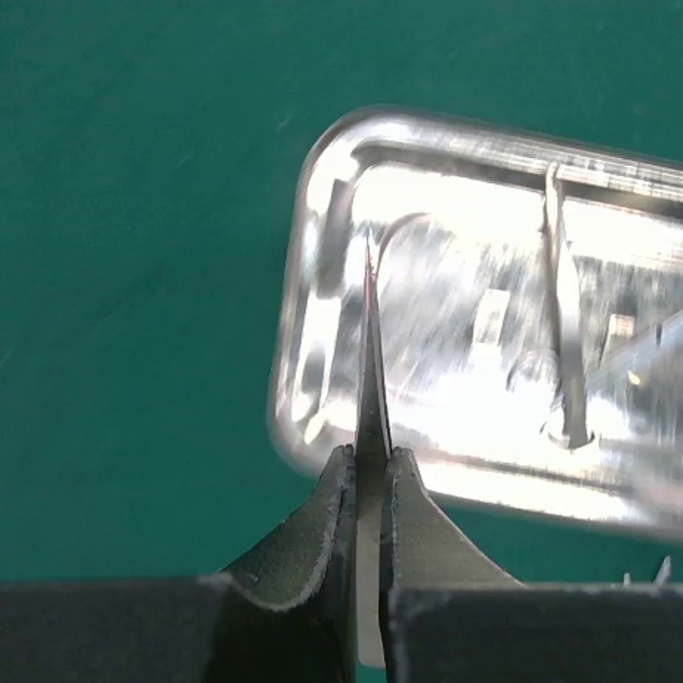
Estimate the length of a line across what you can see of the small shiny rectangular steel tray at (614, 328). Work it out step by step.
Physical size ≈ 17.1 cm
Edge pixels: (528, 512), (595, 150)
Size in pixels = √((595 − 528)² + (512 − 150)²) = 368 px
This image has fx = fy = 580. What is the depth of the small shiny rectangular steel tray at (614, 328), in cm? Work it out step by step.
Distance = focal length × physical size ÷ size in pixels = 580 × 17.1 ÷ 368 = 27.0 cm
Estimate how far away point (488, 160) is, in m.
0.25
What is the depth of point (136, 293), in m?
0.27
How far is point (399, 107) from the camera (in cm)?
24.6
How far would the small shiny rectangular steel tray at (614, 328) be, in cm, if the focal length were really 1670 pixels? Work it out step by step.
Distance = focal length × physical size ÷ size in pixels = 1670 × 17.1 ÷ 368 = 77.6 cm
